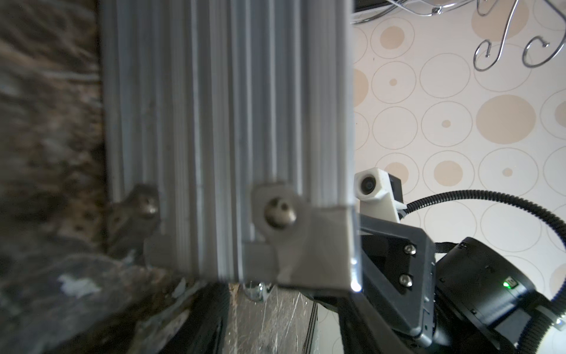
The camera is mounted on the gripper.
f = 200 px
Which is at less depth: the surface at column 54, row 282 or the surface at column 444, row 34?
the surface at column 54, row 282
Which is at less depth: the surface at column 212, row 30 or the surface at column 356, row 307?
the surface at column 212, row 30
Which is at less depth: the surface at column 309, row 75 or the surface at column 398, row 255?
the surface at column 309, row 75
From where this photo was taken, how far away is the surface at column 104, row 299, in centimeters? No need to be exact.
5 cm
